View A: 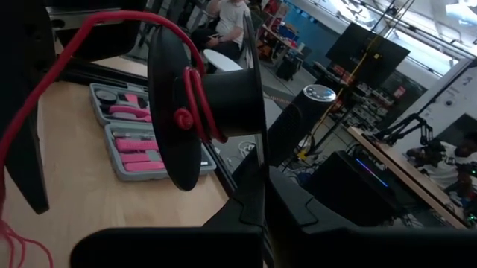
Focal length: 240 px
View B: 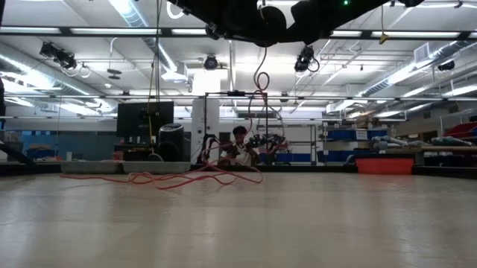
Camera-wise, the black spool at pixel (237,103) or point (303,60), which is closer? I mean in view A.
black spool at pixel (237,103)
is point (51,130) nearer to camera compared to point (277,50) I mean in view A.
yep
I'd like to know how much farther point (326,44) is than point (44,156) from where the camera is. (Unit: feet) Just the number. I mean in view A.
14.1
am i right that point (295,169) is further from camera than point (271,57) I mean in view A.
nope
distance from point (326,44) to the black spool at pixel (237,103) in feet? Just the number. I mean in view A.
16.8
